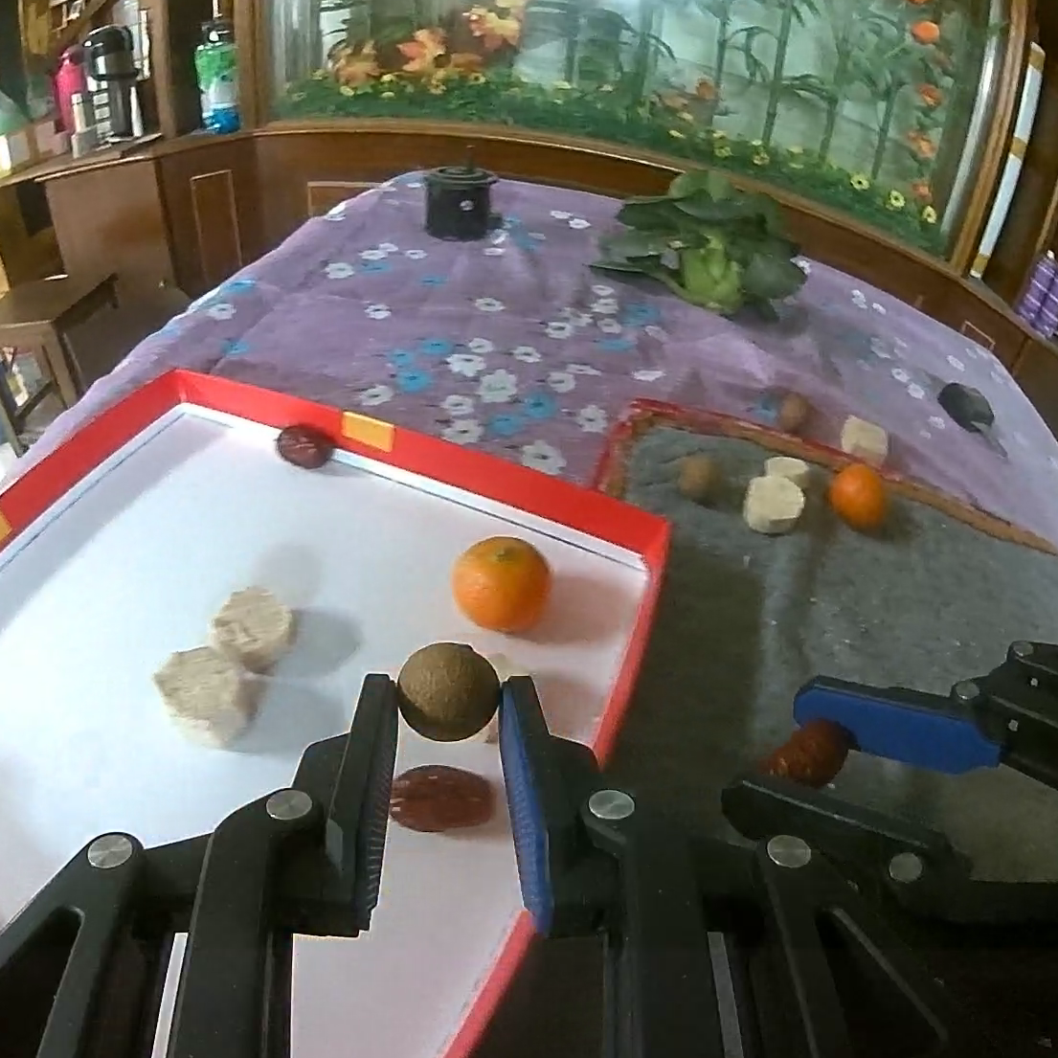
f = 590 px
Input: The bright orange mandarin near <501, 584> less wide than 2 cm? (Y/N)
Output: N
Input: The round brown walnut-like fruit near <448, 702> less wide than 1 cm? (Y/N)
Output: N
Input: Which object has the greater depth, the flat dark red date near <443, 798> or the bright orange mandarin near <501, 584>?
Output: The bright orange mandarin is farther.
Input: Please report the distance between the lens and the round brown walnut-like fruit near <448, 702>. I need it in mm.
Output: Around 116 mm.
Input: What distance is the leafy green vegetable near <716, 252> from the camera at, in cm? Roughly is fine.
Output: Looks like 39 cm.
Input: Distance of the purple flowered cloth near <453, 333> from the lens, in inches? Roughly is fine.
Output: Maybe 14 in.
